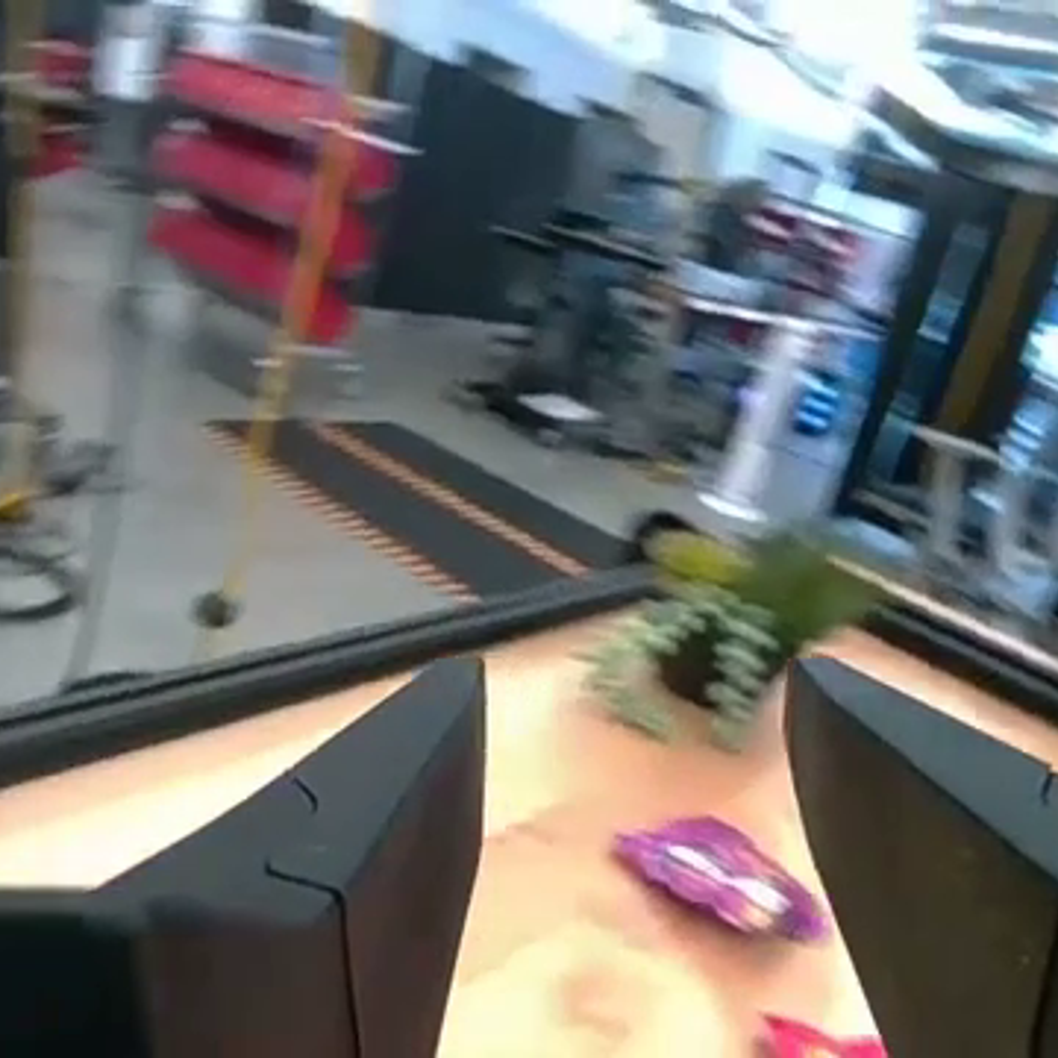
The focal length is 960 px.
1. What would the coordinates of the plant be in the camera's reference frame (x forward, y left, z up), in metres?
(0.510, -0.099, -0.039)
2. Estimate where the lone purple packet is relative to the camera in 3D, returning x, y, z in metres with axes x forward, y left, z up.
(0.368, -0.062, -0.131)
